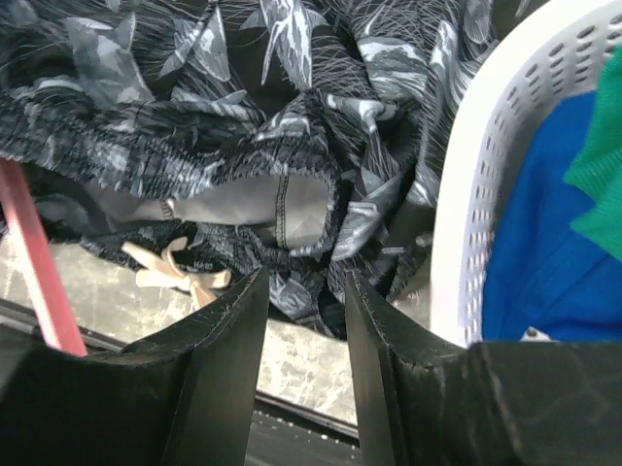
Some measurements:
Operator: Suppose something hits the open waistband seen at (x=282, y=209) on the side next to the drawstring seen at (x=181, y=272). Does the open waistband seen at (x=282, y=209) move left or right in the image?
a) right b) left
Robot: a) right
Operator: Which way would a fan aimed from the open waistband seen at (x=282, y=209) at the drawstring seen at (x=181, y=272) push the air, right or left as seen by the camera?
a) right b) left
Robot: b) left
